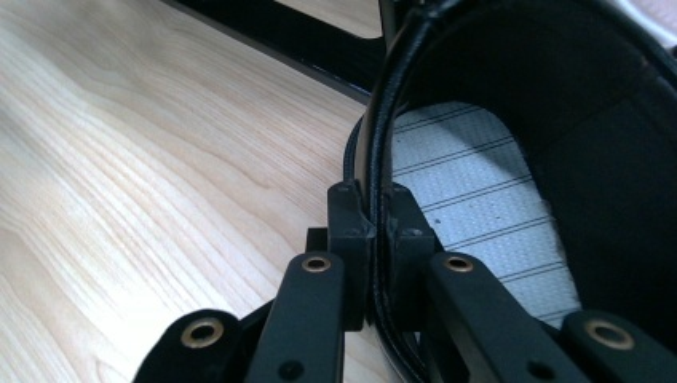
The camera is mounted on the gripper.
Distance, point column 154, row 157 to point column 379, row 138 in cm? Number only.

18.4

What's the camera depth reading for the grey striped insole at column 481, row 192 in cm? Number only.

15.5

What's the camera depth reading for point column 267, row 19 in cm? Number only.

20.9

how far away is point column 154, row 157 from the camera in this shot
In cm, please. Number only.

21.3

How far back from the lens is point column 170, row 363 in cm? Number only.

5.1

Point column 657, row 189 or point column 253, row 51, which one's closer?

point column 657, row 189

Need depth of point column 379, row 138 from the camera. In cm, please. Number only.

7.6

